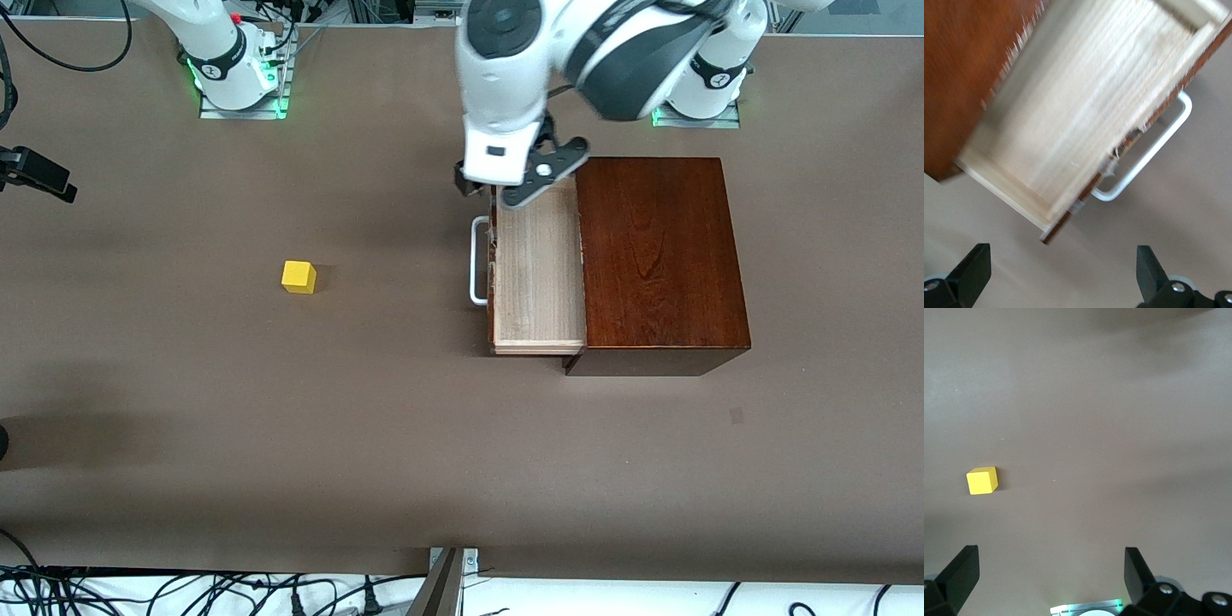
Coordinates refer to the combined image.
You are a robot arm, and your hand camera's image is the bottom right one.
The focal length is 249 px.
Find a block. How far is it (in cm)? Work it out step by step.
Location: (982, 481)
Endpoints: (967, 482), (998, 479)
Apparent span = √((998 − 967)² + (482 − 479)²) = 31 px
Actual span ≈ 6.8 cm
Depth = focal length × actual span / apparent span = 249 × 6.8 / 31 = 54.6 cm
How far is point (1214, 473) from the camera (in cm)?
57.9
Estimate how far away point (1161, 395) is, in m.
0.540
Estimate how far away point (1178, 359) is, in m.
0.523
